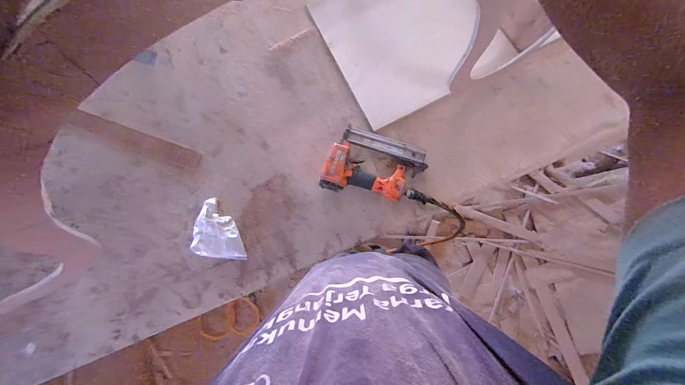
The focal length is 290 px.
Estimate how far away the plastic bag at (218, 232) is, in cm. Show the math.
Edges: (215, 197), (215, 258)
Actual span ≈ 15.1 cm
Span in pixels = 258 - 197 = 61 px
Depth = focal length × actual span / span in pixels = 290 × 15.1 / 61 = 71.8 cm
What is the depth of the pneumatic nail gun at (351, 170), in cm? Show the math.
Edges: (335, 143), (423, 171)
Actual span ≈ 22.0 cm
Span in pixels = √((423 - 335)² + (171 - 143)²) = 92 px
Depth = focal length × actual span / span in pixels = 290 × 22.0 / 92 = 69.3 cm
